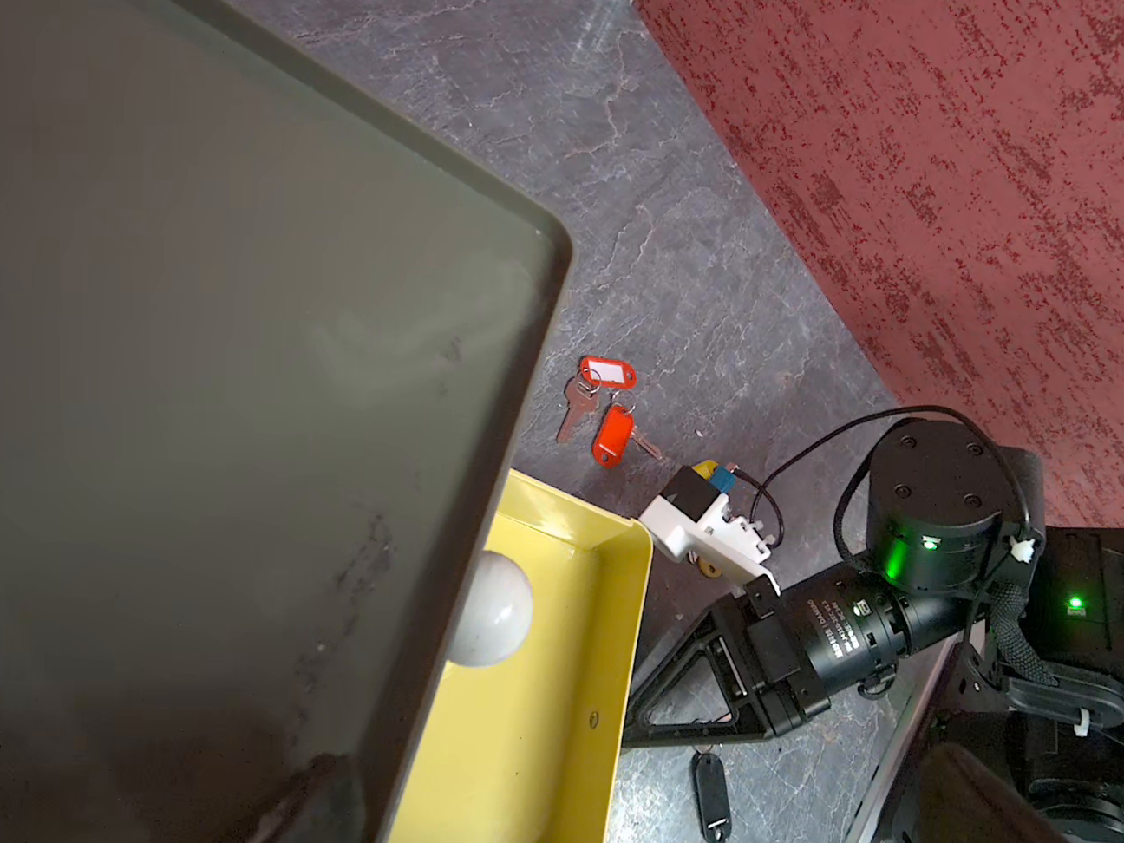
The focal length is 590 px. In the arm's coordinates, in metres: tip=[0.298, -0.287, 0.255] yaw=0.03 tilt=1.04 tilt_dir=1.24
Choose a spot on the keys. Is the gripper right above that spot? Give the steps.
Keys: at (607, 375)
Going straight down, the gripper lands at: (549, 775)
Gap right in the image ≈ 0.114 m
Gap up in the image ≈ 0.246 m
Image right, in the arm's axes = (cos(yaw), sin(yaw)) = (cos(0.03), sin(0.03)) = (1.000, 0.030)
Image up, in the arm's axes = (-sin(yaw), cos(yaw)) = (-0.030, 1.000)
Move = gap right · image right + gap up · image up = 0.114 · (1.000, 0.030) + 0.246 · (-0.030, 1.000) = (0.107, 0.249) m
Target = tip + move = (0.298, -0.287) + (0.107, 0.249) = (0.405, -0.038) m
Length of the move = √(0.107² + 0.249²) = 0.271 m
Lined up (within 0.02 m)? 0.271 ≥ 0.02, so no
